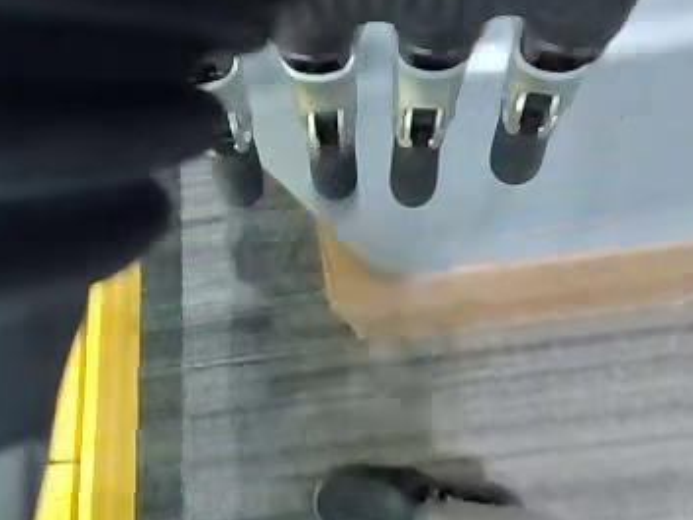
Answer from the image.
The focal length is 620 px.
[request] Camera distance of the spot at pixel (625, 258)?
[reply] approximately 0.457 meters
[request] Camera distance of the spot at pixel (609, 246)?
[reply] approximately 0.434 meters
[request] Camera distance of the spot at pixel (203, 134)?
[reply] approximately 0.078 meters
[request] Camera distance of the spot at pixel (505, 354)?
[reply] approximately 0.574 meters
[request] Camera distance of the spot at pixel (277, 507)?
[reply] approximately 0.578 meters
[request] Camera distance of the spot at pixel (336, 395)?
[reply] approximately 0.589 meters
